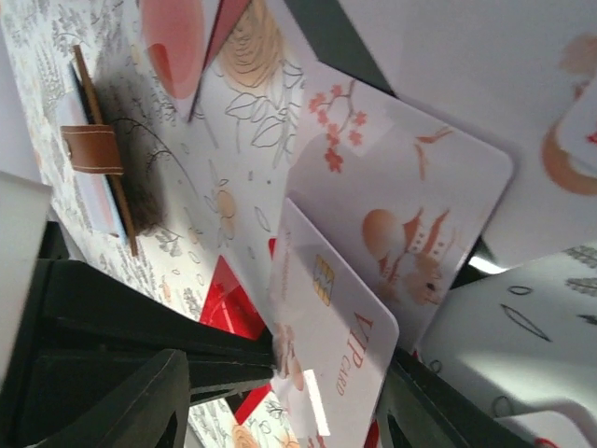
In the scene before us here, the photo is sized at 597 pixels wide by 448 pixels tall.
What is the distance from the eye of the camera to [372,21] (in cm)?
8.1

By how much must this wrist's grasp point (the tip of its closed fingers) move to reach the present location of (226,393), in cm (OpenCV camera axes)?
(-2.3, 2.6, 4.8)

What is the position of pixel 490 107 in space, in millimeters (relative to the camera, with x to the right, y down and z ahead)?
(32, -19, 68)

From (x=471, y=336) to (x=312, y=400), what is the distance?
0.201 feet

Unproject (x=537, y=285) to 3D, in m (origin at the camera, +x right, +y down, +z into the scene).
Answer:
(0.041, 0.010, 0.070)

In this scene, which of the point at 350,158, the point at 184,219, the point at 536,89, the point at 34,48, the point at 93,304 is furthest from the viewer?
the point at 34,48

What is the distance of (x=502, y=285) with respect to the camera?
7.5 centimetres

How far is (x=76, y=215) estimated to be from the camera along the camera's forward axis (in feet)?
1.454

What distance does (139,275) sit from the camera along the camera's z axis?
0.285 metres

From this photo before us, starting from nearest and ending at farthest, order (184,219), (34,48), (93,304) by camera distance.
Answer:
1. (93,304)
2. (184,219)
3. (34,48)

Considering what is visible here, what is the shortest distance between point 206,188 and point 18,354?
0.086 meters

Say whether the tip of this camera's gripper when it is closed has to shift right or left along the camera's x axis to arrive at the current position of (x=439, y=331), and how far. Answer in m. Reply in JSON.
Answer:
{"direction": "right", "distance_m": 0.033}

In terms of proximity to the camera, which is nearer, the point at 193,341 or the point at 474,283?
the point at 474,283

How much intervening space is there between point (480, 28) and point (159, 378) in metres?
0.085

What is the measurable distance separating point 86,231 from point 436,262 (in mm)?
424

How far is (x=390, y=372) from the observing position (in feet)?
0.286

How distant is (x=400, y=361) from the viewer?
0.086 meters

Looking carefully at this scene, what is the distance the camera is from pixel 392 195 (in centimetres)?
8.8

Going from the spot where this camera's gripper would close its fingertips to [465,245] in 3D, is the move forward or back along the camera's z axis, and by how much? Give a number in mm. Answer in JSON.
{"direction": "back", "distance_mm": 17}

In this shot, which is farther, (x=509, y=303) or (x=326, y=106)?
(x=326, y=106)

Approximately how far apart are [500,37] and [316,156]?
0.162ft

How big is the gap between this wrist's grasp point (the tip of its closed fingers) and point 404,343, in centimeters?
2.8

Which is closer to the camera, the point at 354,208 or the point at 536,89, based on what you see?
the point at 536,89

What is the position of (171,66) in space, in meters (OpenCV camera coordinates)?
(-0.050, -0.061, 0.153)

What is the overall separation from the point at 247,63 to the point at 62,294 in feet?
0.283

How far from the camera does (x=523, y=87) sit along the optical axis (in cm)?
6.4

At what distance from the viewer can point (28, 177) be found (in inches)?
25.22
